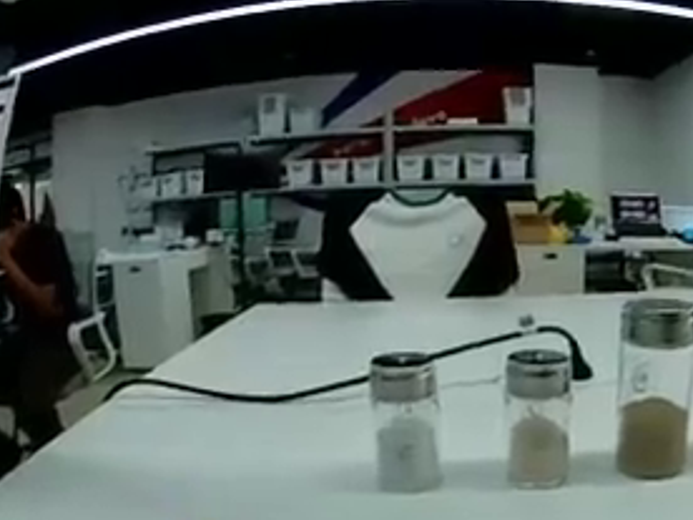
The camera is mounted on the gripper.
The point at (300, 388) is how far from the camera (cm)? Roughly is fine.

57

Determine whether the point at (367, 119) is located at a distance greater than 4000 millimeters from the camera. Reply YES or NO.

YES

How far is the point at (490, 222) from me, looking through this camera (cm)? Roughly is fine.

121

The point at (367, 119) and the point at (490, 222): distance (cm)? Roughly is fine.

423

